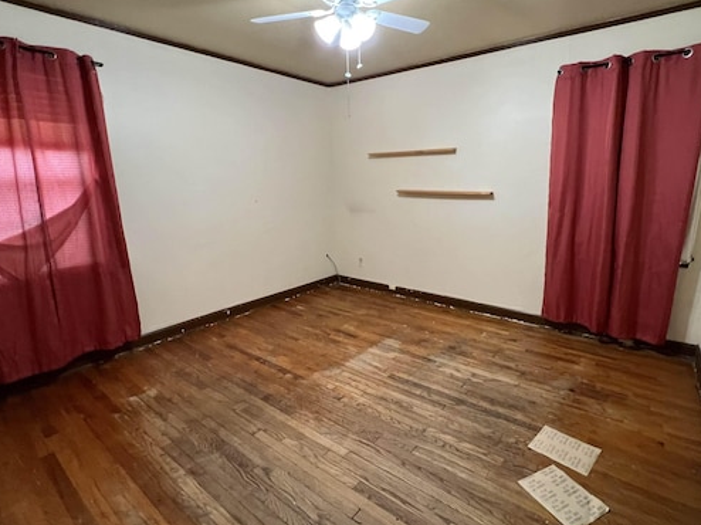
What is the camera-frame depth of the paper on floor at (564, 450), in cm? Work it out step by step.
Edges: (535, 435), (595, 463)
Real size parallel to the image plane ≈ 32.6 cm
Size in the image = √((595 − 535)² + (463 − 435)²) = 66 px
Focal length ≈ 360 px
Depth = focal length × real size ÷ size in the image = 360 × 32.6 ÷ 66 = 177.8 cm
